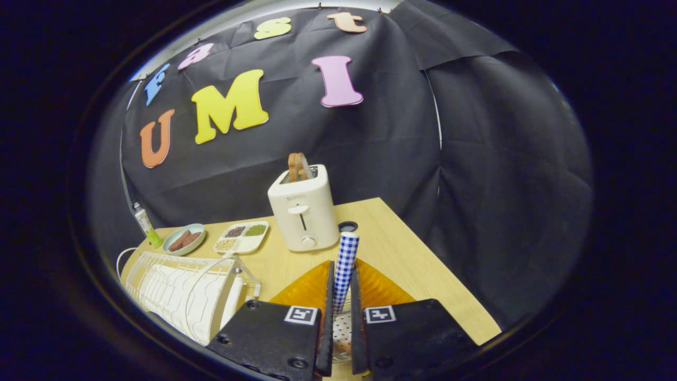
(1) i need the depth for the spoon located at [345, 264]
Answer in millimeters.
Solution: 107 mm
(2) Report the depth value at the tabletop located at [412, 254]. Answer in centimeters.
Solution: 29.6 cm
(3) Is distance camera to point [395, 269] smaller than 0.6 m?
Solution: yes
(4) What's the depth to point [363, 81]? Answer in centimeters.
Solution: 55.7 cm
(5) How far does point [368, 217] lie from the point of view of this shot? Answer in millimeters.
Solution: 472 mm
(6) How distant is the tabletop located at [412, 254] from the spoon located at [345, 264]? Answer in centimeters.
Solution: 24.5 cm
